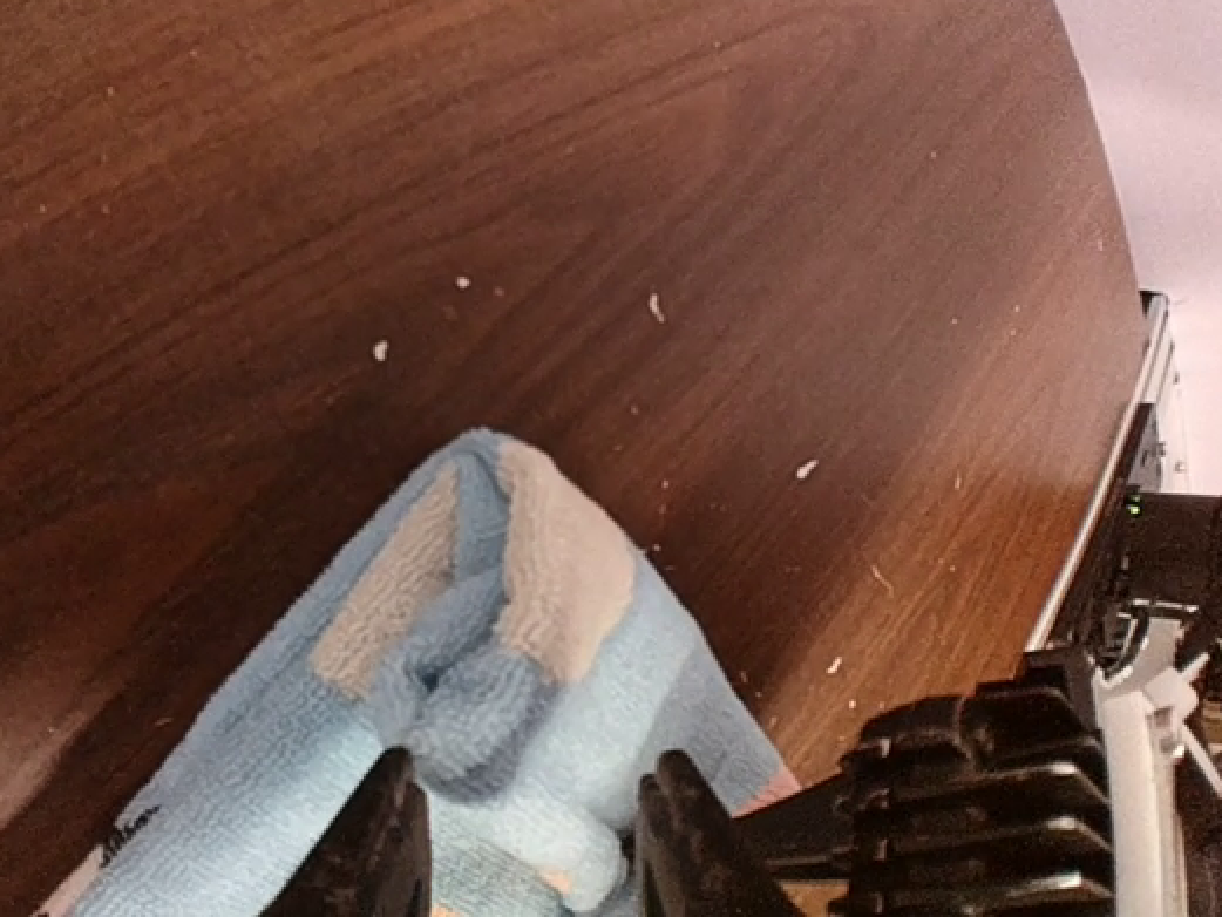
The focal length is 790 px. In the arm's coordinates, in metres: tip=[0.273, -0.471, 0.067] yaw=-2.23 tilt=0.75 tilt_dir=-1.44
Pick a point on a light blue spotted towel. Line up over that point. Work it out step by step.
Light blue spotted towel: at (493, 634)
Where the gripper would land: (453, 733)
Error right in the image ~ 0.008 m
Error up in the image ~ 0.015 m
Image right, in the arm's axes = (cos(yaw), sin(yaw)) = (cos(-2.23), sin(-2.23)) = (-0.612, -0.790)
Image up, in the arm's axes = (-sin(yaw), cos(yaw)) = (0.790, -0.612)
Move = error right * image right + error up * image up = 0.008 * (-0.612, -0.790) + 0.015 * (0.790, -0.612) = (0.007, -0.015) m
Target = tip + move = (0.273, -0.471) + (0.007, -0.015) = (0.280, -0.486) m
Length of the move = sqrt(0.007**2 + (-0.015)**2) = 0.017 m
Already lined up (within 0.02 m)? 0.017 < 0.02, so yes
